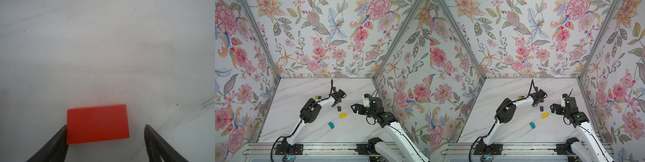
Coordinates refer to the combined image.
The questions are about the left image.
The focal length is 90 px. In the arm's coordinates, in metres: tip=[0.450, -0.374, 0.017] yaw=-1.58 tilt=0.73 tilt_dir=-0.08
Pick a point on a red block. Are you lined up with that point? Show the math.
Red block: at (97, 124)
Spot straight below the gripper: (106, 131)
Gap right in the image ≈ -0.009 m
Gap up in the image ≈ 0.009 m
Image right, in the arm's axes = (cos(yaw), sin(yaw)) = (cos(-1.58), sin(-1.58)) = (-0.009, -1.000)
Image up, in the arm's axes = (-sin(yaw), cos(yaw)) = (1.000, -0.009)
Move = gap right · image right + gap up · image up = -0.009 · (-0.009, -1.000) + 0.009 · (1.000, -0.009) = (0.009, 0.009) m
Goal = tip + move = (0.450, -0.374) + (0.009, 0.009) = (0.459, -0.365) m
Distance to move = √(0.009² + 0.009²) = 0.013 m
Lined up (within 0.02 m)? 0.013 < 0.02, so yes
